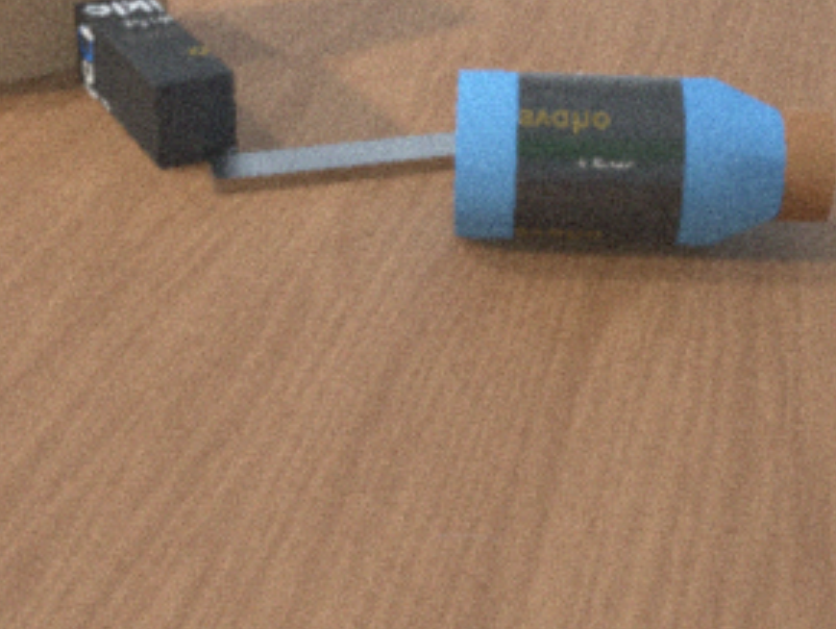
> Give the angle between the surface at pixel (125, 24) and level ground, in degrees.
1
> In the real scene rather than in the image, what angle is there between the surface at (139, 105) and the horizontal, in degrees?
90
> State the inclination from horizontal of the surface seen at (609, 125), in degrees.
43
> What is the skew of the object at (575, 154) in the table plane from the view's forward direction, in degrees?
87
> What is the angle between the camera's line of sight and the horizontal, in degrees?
30
